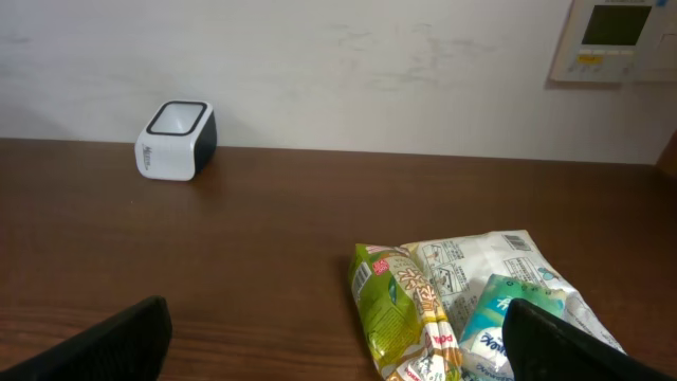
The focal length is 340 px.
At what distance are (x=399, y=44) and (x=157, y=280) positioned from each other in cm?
46.4

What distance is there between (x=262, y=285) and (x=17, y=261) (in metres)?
0.262

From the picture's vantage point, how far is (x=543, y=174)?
1.870ft

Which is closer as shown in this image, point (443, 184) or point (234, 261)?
point (234, 261)

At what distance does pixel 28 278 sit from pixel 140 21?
408mm

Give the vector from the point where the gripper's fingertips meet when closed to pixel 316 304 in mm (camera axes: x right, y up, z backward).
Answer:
(-17, -71, -223)

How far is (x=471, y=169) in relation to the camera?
0.573m

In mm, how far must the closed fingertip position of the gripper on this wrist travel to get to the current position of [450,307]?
208

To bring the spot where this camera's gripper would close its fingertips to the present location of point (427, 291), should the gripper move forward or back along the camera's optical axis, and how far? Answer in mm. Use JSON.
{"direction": "forward", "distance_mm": 155}

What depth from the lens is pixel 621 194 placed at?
52.0 cm

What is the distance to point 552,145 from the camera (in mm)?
605

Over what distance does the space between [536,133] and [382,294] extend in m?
0.488

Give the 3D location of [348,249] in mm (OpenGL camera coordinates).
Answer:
(15, -67, -388)

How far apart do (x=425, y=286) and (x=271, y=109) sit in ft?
1.450

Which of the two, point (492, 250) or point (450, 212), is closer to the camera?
point (492, 250)

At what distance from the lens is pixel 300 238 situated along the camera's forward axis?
401 millimetres

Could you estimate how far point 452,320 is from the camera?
262mm

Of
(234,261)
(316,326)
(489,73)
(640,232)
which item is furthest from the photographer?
(489,73)

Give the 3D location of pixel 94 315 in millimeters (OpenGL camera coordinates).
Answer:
(-211, -111, -297)

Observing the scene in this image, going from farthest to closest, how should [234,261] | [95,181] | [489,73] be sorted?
[489,73] > [95,181] > [234,261]

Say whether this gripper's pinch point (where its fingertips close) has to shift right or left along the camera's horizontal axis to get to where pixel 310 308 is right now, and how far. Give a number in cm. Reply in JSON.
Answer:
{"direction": "left", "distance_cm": 2.2}

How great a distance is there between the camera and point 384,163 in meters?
0.585

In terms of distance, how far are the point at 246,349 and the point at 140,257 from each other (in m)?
0.174

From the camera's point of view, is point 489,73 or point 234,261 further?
point 489,73

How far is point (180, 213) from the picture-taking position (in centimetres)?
44.0

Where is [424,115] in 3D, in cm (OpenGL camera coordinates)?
(15.4, 12.6, -59.0)

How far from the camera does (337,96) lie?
22.87 inches
